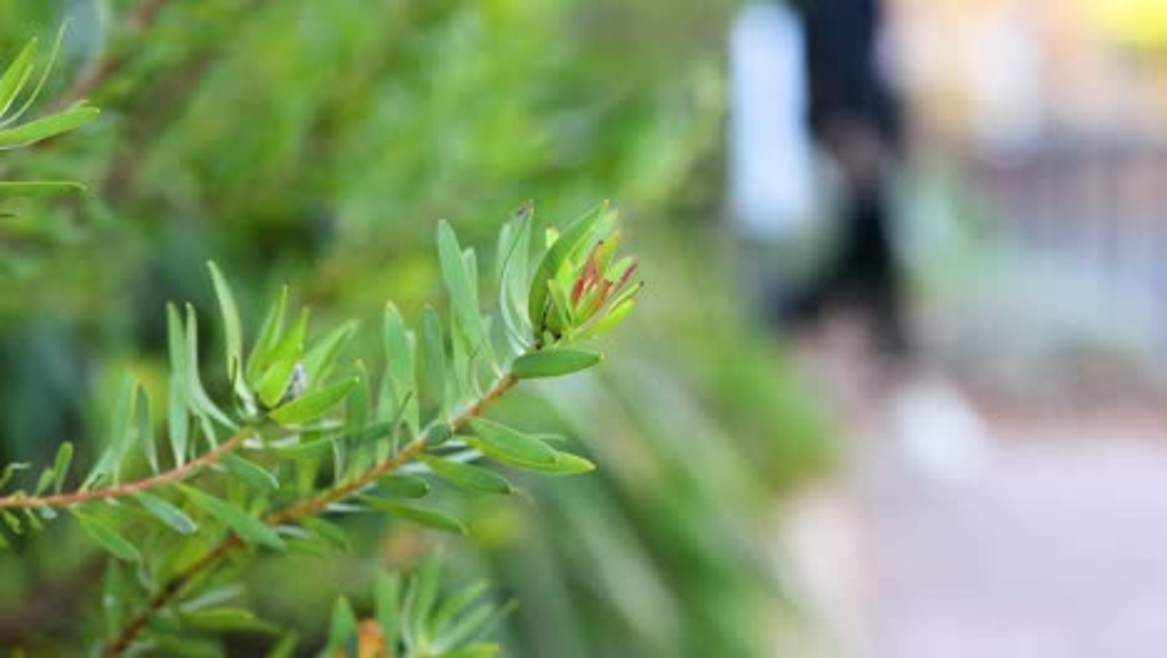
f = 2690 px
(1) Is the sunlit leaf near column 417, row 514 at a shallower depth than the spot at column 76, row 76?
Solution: yes
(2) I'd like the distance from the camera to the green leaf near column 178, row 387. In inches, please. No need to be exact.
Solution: 26 inches.
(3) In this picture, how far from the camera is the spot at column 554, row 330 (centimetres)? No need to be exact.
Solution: Somewhere near 62 centimetres.
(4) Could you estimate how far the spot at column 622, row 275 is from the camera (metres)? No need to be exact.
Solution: 0.63 metres or so.
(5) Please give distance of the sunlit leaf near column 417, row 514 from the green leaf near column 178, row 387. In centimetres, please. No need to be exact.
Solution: approx 7 centimetres
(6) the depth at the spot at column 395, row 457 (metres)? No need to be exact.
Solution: That's 0.67 metres.
